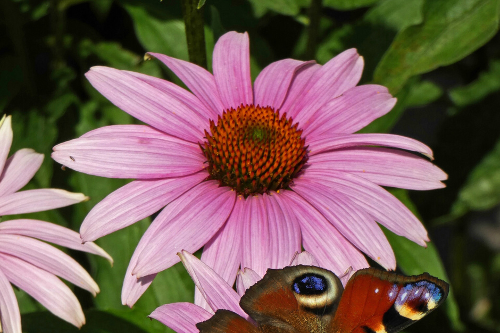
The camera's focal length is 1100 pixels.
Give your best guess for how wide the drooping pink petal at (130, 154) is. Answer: Around 0.013m, I'd say.
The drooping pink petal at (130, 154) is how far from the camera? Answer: Roughly 0.280m from the viewpoint.
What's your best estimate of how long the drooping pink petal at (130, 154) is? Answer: around 0.038m
